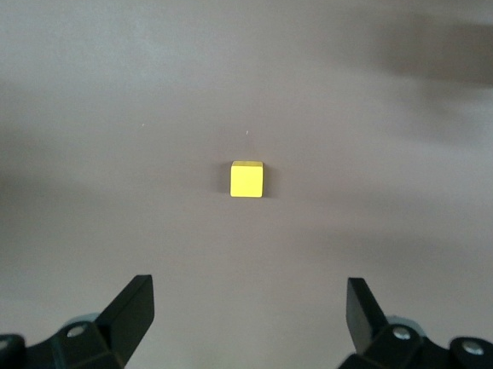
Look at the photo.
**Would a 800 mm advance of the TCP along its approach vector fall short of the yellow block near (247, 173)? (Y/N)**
N.

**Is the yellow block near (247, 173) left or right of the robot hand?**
Left.

